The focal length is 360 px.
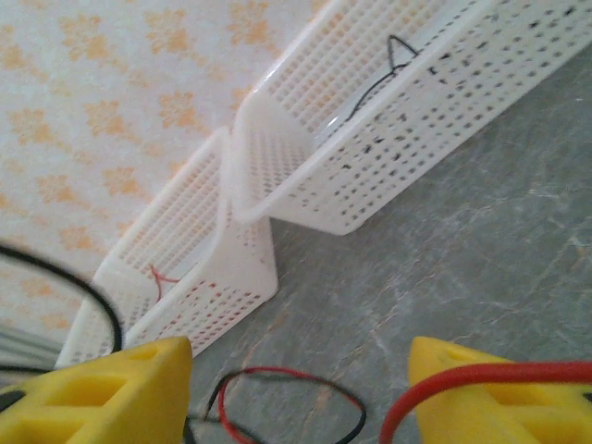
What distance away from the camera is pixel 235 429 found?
317mm

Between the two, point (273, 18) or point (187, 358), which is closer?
point (187, 358)

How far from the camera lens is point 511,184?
24.8 cm

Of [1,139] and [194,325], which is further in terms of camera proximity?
[1,139]

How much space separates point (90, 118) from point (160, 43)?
5.47 inches

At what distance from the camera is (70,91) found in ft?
1.451

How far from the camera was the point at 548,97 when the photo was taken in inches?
10.31

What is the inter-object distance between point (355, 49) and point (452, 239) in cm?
28.3

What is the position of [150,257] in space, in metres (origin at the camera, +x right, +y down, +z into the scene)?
(-0.244, 0.063, 0.588)

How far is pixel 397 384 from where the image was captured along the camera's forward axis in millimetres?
233

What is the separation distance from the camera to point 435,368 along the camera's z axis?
77mm

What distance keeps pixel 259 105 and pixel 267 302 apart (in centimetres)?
24.5

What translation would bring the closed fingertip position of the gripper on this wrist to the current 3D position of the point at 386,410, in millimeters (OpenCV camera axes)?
(55, 87, 136)

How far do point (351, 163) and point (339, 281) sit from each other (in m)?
0.113

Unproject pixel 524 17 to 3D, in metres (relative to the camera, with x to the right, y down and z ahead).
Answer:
(0.134, -0.121, 0.215)

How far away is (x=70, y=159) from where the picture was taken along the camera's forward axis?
0.495 meters

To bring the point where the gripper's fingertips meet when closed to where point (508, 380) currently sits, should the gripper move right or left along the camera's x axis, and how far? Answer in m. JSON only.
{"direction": "right", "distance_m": 0.036}

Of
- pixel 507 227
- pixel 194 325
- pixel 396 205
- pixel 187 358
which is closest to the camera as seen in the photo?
pixel 187 358

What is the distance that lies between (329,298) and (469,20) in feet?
0.745

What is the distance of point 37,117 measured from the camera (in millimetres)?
456

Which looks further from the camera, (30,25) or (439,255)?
(30,25)

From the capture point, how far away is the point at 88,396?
0.236 ft

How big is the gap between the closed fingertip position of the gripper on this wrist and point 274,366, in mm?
253

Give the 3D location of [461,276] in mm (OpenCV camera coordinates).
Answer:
(108, 38, 240)

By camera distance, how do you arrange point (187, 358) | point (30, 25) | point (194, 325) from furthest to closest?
point (30, 25) > point (194, 325) > point (187, 358)

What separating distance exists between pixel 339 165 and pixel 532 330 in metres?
0.153

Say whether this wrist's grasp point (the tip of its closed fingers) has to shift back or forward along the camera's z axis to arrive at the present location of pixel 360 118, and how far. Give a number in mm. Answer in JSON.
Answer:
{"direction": "forward", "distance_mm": 133}
